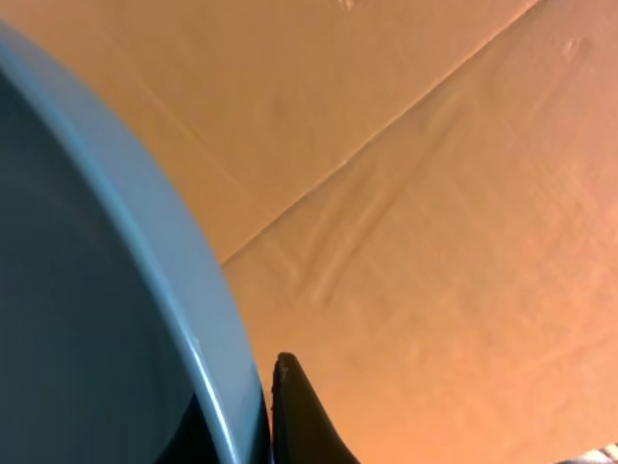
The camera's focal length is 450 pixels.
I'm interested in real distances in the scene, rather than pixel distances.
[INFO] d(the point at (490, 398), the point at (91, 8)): 57.3 centimetres
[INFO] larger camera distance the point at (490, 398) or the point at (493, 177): the point at (490, 398)
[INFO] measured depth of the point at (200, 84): 42.9 centimetres
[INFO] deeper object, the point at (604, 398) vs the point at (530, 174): the point at (604, 398)
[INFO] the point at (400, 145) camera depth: 41.2 centimetres
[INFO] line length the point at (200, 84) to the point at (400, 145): 20.0 centimetres
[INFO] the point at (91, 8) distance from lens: 42.5 centimetres
